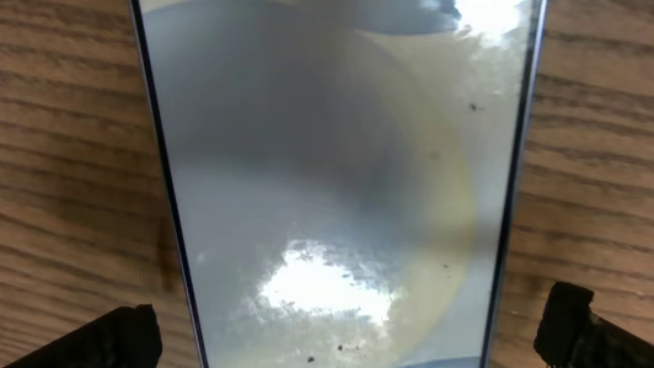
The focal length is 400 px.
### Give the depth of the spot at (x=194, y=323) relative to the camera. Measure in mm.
108 mm.

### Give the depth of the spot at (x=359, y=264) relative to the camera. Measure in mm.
95 mm.

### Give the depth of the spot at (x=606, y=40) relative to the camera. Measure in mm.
80 mm.

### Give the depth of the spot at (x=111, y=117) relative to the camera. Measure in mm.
90 mm.

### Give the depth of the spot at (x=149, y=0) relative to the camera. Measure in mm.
77 mm.

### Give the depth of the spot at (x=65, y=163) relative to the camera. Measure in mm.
95 mm.

